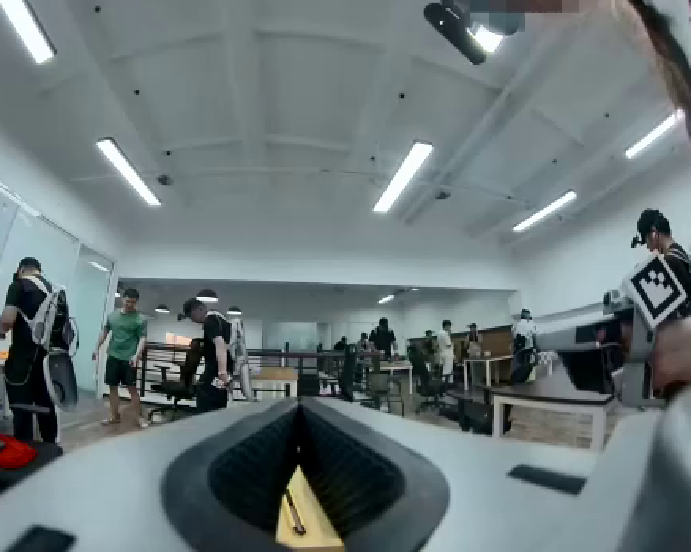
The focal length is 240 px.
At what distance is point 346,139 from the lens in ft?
9.78

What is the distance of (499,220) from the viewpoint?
429.9 cm

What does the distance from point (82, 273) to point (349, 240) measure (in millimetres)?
4280

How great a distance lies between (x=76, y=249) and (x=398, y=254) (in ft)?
16.53

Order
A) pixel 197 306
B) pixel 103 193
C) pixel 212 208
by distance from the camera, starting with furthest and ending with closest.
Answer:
pixel 212 208 → pixel 103 193 → pixel 197 306

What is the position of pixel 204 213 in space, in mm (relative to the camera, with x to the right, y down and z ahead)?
(-2433, -1132, 3617)

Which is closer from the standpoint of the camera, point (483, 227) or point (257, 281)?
point (257, 281)

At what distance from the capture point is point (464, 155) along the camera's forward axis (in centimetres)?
292.2

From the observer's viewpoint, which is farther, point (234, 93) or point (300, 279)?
point (300, 279)

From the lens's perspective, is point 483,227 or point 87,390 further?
point 483,227

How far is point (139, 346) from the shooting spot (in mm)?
1960

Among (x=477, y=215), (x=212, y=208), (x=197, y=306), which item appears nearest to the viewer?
(x=197, y=306)

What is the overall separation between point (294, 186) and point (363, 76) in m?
2.00

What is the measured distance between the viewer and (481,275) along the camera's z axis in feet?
15.32

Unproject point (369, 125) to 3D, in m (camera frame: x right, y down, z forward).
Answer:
(0.356, -1.838, 2.691)

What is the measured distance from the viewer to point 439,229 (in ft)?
15.43

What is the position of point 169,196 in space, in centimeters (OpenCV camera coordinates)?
(-288.4, -139.4, 318.7)

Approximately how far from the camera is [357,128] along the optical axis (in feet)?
9.29

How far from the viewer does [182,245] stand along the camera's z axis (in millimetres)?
3354

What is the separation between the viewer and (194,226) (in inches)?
138.15

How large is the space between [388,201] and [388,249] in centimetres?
150.8

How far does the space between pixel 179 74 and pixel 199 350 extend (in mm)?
3272

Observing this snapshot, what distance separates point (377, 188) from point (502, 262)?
10.778 feet
